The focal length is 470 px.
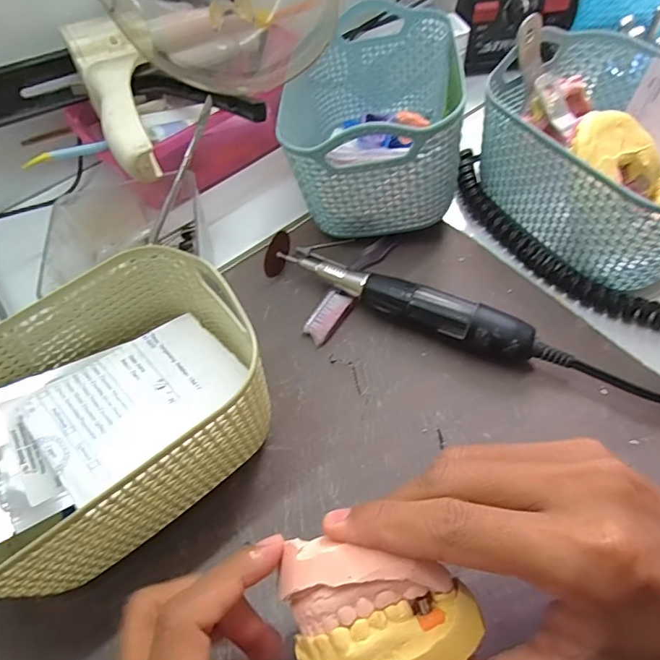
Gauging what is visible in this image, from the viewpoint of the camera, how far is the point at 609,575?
131mm

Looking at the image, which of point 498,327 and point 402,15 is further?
point 402,15

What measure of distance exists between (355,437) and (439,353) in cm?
7.7

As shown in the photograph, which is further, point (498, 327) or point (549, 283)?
point (549, 283)

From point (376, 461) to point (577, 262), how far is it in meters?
0.19

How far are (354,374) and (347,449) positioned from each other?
0.05 m

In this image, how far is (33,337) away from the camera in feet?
0.82

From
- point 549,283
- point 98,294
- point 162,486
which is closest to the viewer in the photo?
point 162,486

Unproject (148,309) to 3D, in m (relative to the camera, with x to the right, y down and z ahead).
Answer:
(-0.110, -0.013, 0.287)

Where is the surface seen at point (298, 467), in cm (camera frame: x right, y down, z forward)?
(-1.8, 7.9, 26.8)

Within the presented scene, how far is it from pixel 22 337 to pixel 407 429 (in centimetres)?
21.4

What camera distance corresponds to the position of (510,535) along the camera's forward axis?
0.467 ft

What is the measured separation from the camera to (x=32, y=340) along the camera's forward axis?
25.0 centimetres

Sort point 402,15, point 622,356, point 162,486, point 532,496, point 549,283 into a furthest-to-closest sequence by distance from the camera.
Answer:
1. point 402,15
2. point 549,283
3. point 622,356
4. point 162,486
5. point 532,496

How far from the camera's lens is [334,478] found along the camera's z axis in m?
0.26

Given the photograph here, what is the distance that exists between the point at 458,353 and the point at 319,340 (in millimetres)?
89

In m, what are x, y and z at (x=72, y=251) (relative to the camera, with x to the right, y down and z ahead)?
(-0.180, -0.054, 0.331)

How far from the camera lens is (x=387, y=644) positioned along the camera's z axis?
155 millimetres

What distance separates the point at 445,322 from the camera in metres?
0.29

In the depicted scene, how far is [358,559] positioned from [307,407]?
13.2 cm

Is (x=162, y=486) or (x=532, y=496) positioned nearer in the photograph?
(x=532, y=496)

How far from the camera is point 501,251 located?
34.5 cm

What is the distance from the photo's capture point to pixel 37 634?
23.4cm
